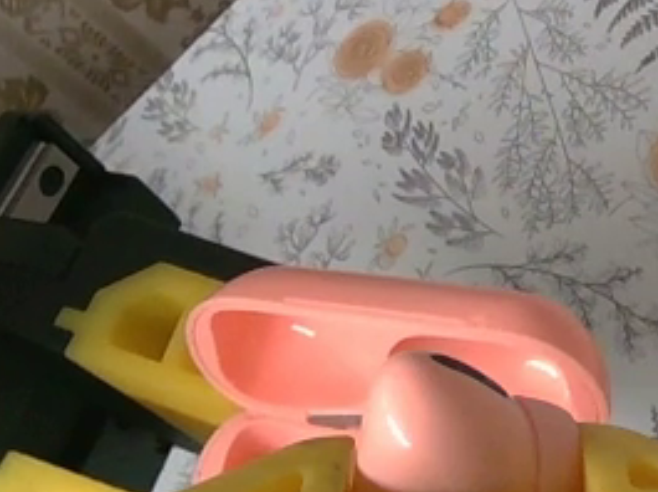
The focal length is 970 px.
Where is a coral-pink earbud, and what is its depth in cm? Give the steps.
Position in the image: (455, 458)
Edges: (356, 457), (579, 457)
Apparent span = 579 - 356 = 223 px
Real span ~ 2.0 cm
Depth = focal length * real span / apparent span = 970 * 2.0 / 223 = 8.7 cm
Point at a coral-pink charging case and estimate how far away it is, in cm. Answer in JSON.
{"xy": [289, 341], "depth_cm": 13.6}
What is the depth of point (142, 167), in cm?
58.1
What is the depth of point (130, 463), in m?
0.18
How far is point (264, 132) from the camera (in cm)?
53.6
